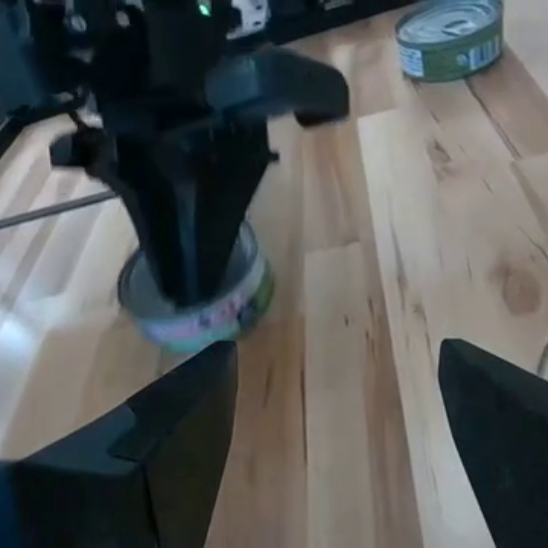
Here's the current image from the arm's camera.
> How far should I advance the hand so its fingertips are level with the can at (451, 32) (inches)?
approx. 12.8 in
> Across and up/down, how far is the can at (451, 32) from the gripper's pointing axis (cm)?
right 10.6 cm and up 10.5 cm
